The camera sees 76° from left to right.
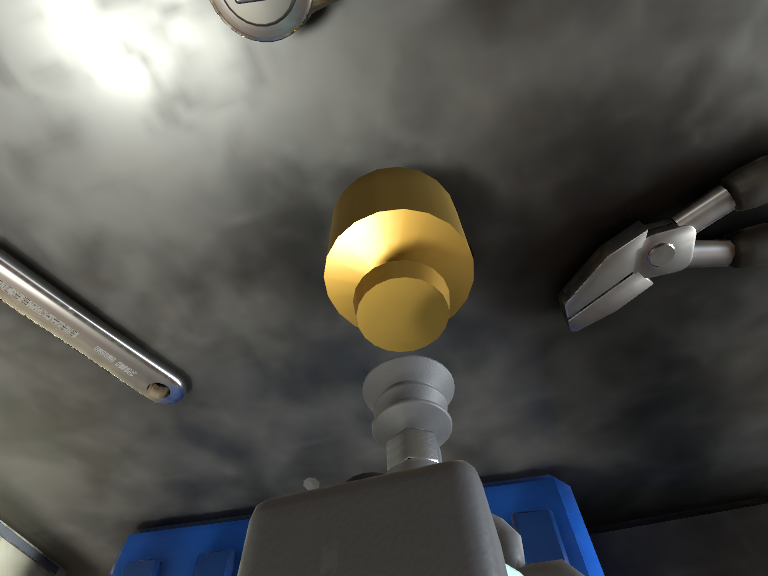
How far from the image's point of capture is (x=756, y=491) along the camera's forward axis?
331 millimetres

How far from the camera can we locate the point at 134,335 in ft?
0.805

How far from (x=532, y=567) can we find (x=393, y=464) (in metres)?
0.035

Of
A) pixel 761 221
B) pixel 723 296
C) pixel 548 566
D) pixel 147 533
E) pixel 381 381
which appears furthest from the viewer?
pixel 147 533

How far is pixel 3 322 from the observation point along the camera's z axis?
239 millimetres

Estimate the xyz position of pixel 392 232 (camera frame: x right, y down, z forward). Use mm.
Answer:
(3, -19, 169)

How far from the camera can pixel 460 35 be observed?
17.4cm

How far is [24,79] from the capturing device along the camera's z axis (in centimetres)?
17.9

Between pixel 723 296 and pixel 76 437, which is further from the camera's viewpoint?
pixel 76 437

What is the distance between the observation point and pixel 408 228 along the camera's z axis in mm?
168

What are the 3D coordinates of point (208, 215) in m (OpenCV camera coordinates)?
(-0.076, -0.031, 0.210)

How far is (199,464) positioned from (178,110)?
0.215 m

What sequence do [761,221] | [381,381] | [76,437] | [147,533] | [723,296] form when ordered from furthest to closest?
[147,533]
[76,437]
[723,296]
[761,221]
[381,381]

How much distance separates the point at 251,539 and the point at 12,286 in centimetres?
21.6

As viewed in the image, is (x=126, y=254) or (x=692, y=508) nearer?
(x=126, y=254)

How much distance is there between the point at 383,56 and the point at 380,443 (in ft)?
0.443

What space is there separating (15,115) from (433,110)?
0.160m

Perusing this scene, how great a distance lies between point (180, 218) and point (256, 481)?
7.27 inches

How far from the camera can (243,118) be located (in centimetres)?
18.8

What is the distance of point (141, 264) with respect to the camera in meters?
0.223

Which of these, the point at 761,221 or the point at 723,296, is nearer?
the point at 761,221

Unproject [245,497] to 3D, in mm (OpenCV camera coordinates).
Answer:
(-91, 138, 322)

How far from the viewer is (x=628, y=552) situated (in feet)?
1.057
